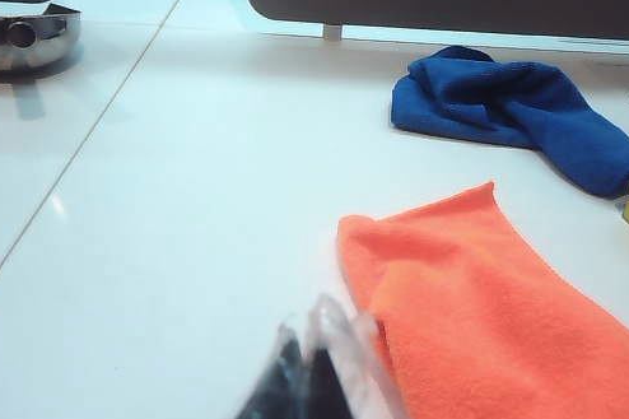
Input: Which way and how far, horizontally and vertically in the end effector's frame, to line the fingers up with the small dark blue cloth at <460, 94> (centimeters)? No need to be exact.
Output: You'd move 9 centimeters right and 14 centimeters down.
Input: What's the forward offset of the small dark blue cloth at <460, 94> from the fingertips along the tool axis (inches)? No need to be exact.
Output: 16 inches forward.
